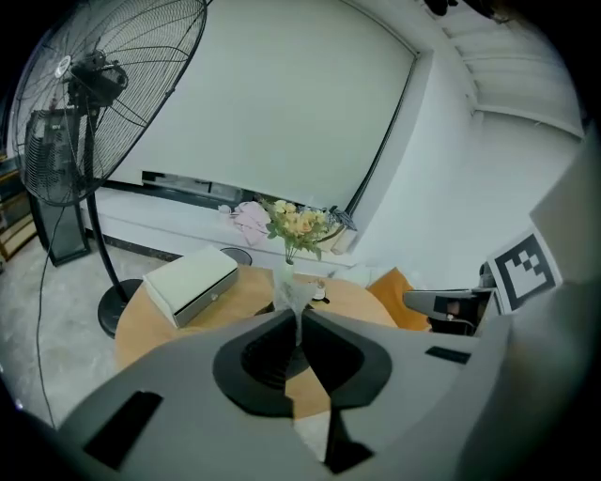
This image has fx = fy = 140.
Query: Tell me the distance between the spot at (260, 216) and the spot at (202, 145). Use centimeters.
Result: Around 56.8 cm.
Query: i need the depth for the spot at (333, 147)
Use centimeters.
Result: Around 83.5 cm.
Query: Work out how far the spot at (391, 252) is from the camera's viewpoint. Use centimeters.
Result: Around 119.0 cm.
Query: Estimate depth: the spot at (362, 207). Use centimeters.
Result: Around 107.0 cm.
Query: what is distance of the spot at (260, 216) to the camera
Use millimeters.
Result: Around 910 mm.
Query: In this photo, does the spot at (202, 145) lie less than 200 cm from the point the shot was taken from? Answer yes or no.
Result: Yes.
